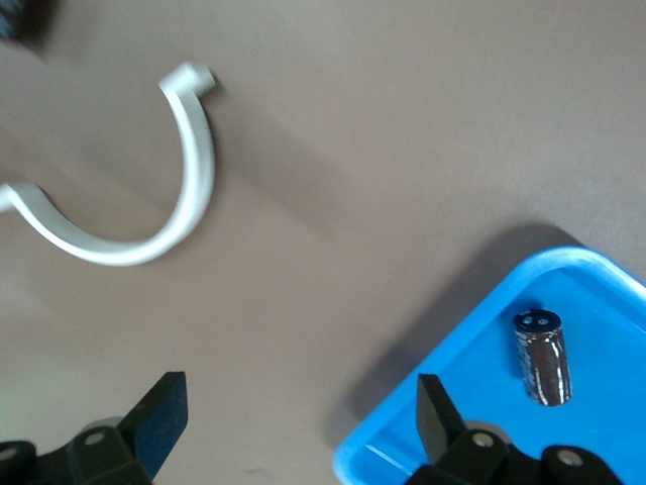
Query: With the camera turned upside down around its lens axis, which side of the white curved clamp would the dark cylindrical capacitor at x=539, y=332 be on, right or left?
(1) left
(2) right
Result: 1
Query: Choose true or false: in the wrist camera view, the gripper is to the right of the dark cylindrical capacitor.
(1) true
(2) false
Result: 2
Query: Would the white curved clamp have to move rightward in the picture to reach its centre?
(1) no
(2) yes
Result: 2
